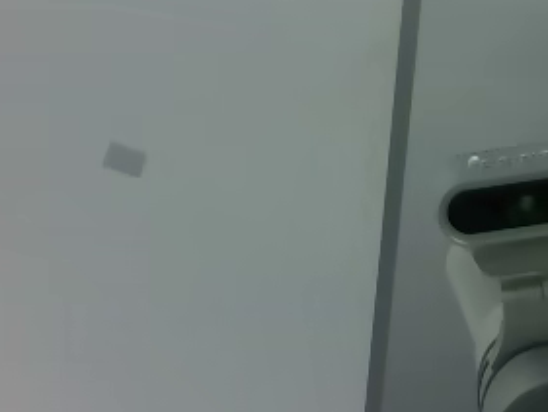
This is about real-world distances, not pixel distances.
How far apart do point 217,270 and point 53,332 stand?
0.443 feet

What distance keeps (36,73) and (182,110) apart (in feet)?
0.378

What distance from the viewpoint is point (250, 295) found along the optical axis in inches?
36.85

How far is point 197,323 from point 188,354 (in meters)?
0.025

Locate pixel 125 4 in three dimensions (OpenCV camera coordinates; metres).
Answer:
(-0.115, -0.156, 0.925)

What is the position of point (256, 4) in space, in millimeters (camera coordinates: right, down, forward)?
(-14, -157, 923)

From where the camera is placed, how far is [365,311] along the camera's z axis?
36.88 inches

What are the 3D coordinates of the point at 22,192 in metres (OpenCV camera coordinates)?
(-0.194, -0.011, 0.936)

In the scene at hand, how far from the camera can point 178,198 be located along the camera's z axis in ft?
3.062

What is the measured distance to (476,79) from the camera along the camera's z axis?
148.2 centimetres

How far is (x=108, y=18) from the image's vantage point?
926 mm

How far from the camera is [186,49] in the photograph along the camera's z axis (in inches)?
36.47

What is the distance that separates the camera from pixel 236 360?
93.9 centimetres

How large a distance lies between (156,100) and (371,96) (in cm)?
16.7

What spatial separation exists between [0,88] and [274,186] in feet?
0.731

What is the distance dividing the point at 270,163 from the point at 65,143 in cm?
15.9

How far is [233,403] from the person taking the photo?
941 millimetres

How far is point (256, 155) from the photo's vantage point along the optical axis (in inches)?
36.61
